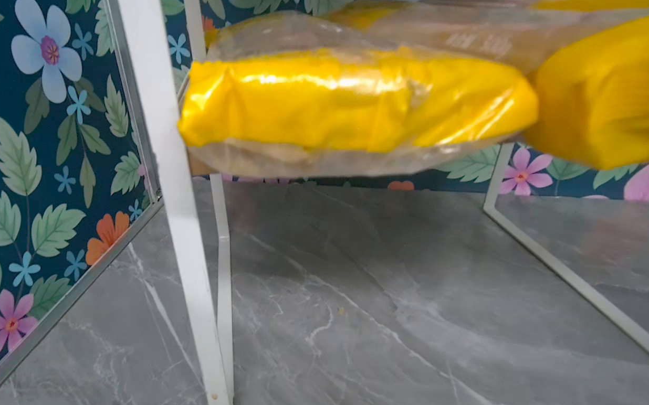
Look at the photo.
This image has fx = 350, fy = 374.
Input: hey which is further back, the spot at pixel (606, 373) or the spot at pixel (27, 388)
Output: the spot at pixel (606, 373)
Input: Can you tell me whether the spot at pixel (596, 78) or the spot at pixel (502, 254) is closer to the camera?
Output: the spot at pixel (596, 78)
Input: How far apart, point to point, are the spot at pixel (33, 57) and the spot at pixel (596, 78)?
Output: 16.5 in
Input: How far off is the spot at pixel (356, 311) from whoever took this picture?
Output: 11.2 in
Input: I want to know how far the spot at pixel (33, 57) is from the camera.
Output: 12.2 in
